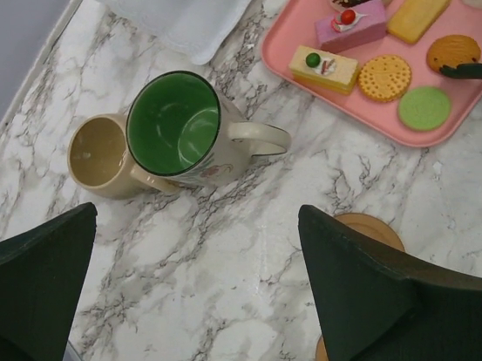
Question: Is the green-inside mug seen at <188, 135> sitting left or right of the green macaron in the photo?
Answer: left

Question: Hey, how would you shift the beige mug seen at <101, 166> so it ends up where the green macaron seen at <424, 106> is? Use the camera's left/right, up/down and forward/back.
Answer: 34.3 centimetres right, 5.6 centimetres up and 9.8 centimetres back

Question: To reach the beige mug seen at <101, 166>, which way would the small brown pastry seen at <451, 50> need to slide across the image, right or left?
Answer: left

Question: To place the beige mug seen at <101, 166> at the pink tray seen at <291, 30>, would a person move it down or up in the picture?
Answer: up

